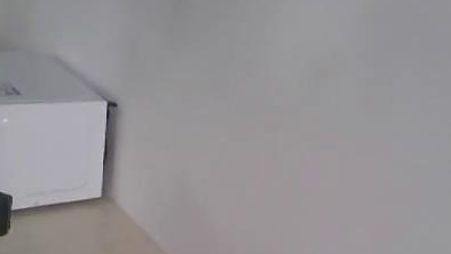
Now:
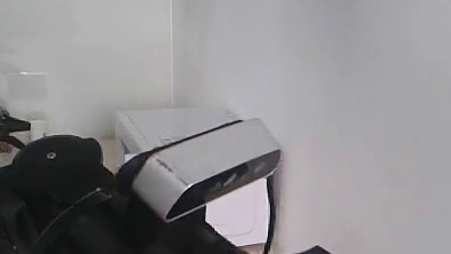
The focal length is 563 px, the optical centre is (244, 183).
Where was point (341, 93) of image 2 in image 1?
[175, 49]
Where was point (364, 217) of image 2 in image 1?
[195, 172]
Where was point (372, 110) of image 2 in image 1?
[204, 68]
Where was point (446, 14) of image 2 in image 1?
out of view
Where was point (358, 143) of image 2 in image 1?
[191, 100]
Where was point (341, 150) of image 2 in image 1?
[175, 106]
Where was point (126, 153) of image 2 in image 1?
out of view
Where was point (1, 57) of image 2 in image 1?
out of view
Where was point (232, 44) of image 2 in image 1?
out of view
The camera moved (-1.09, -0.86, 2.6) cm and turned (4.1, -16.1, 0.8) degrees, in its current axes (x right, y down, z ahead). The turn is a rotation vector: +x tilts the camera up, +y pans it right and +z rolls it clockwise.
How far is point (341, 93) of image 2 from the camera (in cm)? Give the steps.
In image 1: (175, 49)
Lens distortion: small
With the camera's turn undone = (175, 49) rotated by (-4.1, 16.1, -0.8) degrees = (333, 90)
Shift in x = 333 - 341 = -8 px, too small to triangulate
Depth ≈ 104.3 cm
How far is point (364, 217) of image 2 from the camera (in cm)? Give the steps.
In image 1: (195, 172)
Lens distortion: small
With the camera's turn undone = (195, 172) rotated by (-4.1, 16.1, -0.8) degrees = (355, 212)
Shift in x = 355 - 364 = -9 px, too small to triangulate
Depth ≈ 102.5 cm
